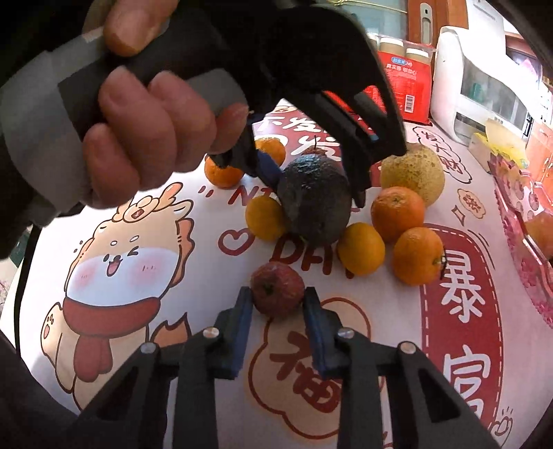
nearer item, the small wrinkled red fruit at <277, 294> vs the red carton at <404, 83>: small wrinkled red fruit
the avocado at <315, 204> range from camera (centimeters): 13
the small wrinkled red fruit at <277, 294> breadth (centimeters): 3
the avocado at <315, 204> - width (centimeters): 5
